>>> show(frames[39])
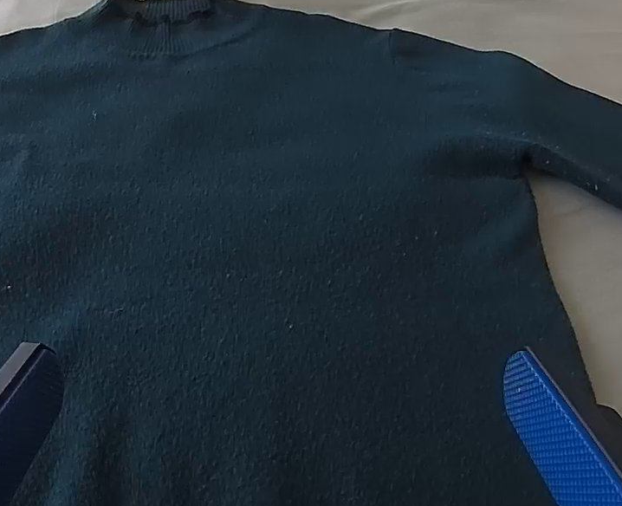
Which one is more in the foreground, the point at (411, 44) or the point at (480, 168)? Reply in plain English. The point at (480, 168), I think.
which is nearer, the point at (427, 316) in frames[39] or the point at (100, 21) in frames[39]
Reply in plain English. The point at (427, 316) in frames[39] is closer to the camera.
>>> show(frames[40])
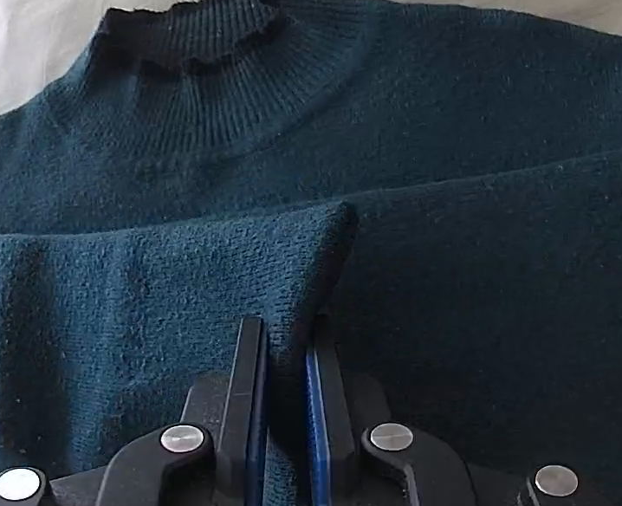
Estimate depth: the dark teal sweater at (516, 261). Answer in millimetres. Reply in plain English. Roughly 153 millimetres.
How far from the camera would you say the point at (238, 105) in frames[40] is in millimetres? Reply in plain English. That's 210 millimetres.
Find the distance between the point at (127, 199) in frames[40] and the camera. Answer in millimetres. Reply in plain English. Roughly 213 millimetres from the viewpoint.
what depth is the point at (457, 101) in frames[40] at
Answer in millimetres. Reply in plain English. It's roughly 178 millimetres from the lens.
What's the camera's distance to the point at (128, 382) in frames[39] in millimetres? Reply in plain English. Looks like 237 millimetres.
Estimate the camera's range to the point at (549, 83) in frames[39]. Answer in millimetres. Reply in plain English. 402 millimetres from the camera.
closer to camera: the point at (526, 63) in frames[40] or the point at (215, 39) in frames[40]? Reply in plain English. It's the point at (526, 63) in frames[40].
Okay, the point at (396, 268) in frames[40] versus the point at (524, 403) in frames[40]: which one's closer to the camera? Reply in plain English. The point at (524, 403) in frames[40] is closest.
